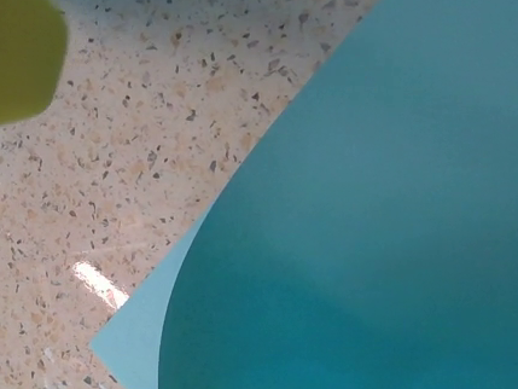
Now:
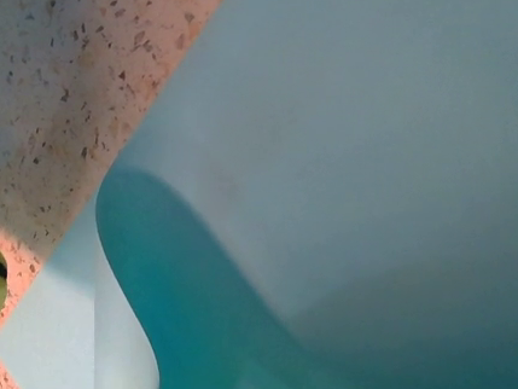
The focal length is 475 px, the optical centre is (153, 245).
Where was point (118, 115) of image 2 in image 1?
[251, 131]
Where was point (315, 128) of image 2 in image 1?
[453, 134]
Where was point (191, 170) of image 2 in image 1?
[330, 176]
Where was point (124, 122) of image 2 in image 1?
[258, 137]
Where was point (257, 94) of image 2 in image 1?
[396, 109]
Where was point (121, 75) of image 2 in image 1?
[254, 96]
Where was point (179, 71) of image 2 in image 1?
[316, 92]
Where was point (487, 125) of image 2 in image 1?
out of view
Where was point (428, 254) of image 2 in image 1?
out of view
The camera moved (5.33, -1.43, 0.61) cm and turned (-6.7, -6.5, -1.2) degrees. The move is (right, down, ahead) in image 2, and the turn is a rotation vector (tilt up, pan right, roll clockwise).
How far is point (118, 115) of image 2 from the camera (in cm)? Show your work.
In image 1: (251, 131)
Lens distortion: small
Corrected for the turn = (251, 131) rotated by (6.7, 6.5, 1.2) degrees = (317, 68)
Parallax in x = 317 - 118 = 199 px
Pixels from centre = 317 - 153 = 164 px
Depth = (focal length * move right - pixels from centre * move ahead) / parallax = (475 * 5.33 - 164 * 0.61) / 199 = (2531.75 - 100.04) / 199 = 2431.71 / 199 = 12.2 cm
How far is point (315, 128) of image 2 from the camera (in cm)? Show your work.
In image 1: (453, 134)
Lens distortion: small
Corrected for the turn = (453, 134) rotated by (6.7, 6.5, 1.2) degrees = (551, 69)
Parallax in x = 551 - 315 = 236 px
Pixels from centre = 551 - 153 = 398 px
Depth = (focal length * move right - pixels from centre * move ahead) / parallax = (475 * 5.33 - 398 * 0.61) / 236 = (2531.75 - 242.78) / 236 = 2288.97 / 236 = 9.7 cm
